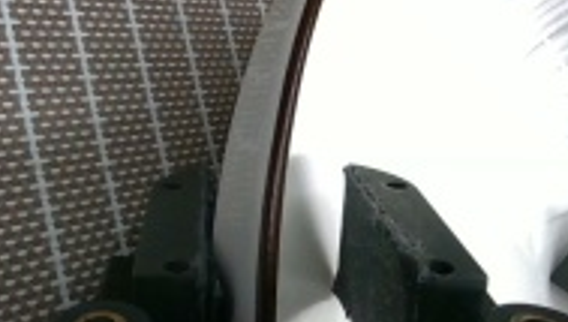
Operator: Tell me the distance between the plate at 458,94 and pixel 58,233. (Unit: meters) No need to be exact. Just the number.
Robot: 0.12
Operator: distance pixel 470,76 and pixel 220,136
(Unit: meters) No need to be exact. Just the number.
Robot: 0.08
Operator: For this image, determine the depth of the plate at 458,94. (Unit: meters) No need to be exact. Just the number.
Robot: 0.18
